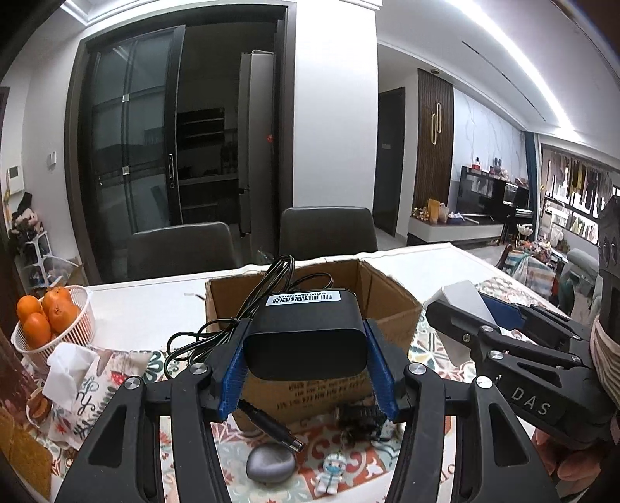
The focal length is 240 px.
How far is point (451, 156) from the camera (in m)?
2.486
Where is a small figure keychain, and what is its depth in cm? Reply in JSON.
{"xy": [334, 465], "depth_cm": 18.5}
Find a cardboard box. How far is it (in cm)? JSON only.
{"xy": [384, 301], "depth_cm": 32.1}
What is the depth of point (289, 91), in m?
1.140
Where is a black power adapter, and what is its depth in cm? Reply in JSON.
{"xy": [313, 332], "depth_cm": 8.6}
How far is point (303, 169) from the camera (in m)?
1.384
